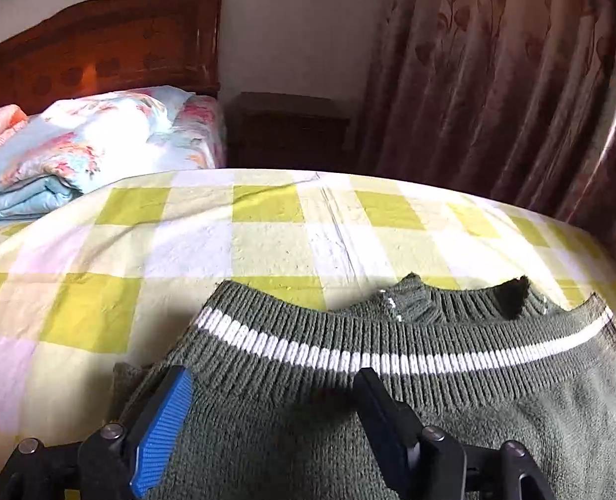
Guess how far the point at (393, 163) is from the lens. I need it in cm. Around 121.9 cm.
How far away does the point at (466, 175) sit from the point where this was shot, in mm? It's about 779 mm away.
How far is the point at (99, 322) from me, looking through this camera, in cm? Looks like 14.1 cm.
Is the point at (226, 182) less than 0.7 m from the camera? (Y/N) Y
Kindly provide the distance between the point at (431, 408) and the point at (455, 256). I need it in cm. roughly 15.8 cm
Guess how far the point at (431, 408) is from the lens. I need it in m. I'd say 0.119 m.
